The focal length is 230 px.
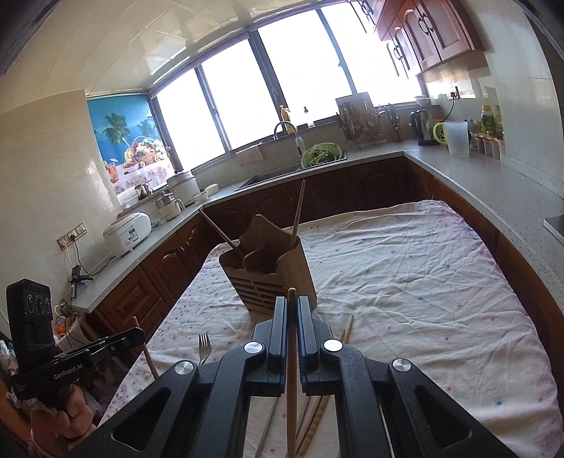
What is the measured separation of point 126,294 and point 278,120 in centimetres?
182.0

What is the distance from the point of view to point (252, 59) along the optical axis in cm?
168.3

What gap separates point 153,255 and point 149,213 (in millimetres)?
735

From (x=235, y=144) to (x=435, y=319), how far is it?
7.335 feet

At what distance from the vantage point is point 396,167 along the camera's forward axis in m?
1.161

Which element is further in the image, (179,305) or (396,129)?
(396,129)

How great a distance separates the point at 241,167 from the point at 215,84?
3.199ft

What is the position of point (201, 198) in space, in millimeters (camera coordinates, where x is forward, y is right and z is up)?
(1735, -655, 250)

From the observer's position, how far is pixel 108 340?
14.6 centimetres

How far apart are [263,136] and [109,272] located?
5.677ft

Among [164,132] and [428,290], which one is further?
[164,132]

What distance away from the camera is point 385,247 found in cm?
47.9

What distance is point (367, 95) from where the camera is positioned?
1396 mm

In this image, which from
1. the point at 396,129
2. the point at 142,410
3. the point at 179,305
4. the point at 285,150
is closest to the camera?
the point at 142,410

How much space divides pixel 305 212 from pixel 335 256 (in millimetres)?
950

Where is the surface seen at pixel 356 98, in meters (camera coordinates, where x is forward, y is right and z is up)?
(1.392, 0.539, 0.977)

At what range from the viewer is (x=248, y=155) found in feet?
6.298

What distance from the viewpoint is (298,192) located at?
55.31 inches

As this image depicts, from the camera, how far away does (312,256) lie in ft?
1.835

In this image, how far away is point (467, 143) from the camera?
0.680m

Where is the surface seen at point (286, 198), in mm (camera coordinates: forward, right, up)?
(1440, 31, 198)

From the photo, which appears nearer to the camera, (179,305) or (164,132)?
(179,305)

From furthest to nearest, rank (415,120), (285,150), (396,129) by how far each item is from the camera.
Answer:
(285,150), (396,129), (415,120)
